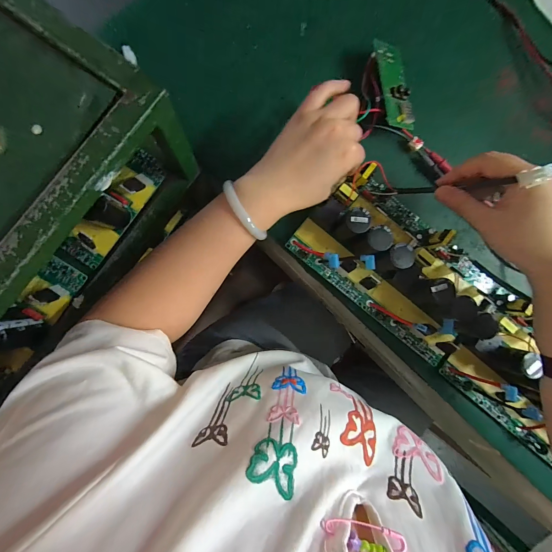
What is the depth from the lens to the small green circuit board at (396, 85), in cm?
34.7
